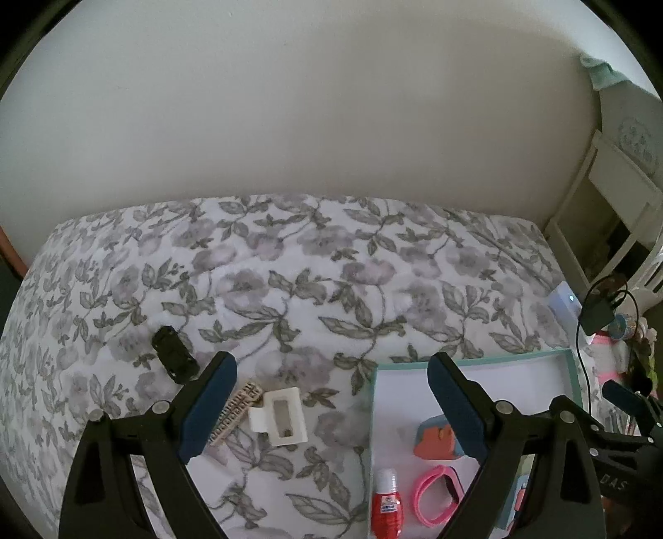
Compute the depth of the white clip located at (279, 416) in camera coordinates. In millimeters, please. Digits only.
196
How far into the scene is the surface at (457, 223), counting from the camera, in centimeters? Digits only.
39
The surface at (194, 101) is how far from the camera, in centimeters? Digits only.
29
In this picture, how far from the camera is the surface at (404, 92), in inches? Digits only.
12
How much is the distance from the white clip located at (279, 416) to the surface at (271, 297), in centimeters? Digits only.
13
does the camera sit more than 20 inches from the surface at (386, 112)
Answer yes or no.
no
